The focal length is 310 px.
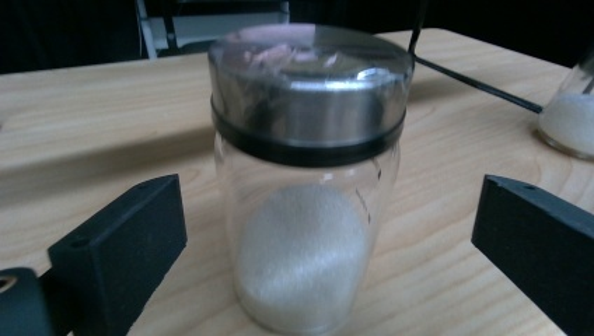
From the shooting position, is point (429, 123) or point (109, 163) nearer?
point (109, 163)

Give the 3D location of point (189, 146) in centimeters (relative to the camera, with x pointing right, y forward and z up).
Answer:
(-5.4, 15.4, 1.1)

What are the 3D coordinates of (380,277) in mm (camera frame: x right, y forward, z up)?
(28, 100, -36)

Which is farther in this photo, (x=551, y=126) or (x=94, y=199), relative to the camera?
(x=551, y=126)

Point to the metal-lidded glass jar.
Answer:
(308, 175)

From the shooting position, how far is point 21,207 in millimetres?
115

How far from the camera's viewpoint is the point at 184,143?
155 millimetres

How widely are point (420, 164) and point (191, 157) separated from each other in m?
0.113

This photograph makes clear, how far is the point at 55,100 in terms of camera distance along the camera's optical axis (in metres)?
0.184

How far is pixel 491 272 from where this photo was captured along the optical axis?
104 mm

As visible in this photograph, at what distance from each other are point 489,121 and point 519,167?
5.1 centimetres

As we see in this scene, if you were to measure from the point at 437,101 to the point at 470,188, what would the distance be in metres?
0.097

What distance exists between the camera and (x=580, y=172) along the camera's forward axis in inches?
6.04

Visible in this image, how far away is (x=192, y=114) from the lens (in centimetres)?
18.1

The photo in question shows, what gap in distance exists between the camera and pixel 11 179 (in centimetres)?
12.7

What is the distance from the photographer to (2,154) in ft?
0.461

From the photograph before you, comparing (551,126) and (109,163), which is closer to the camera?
(109,163)

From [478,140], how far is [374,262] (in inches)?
4.50

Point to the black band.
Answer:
[308, 154]
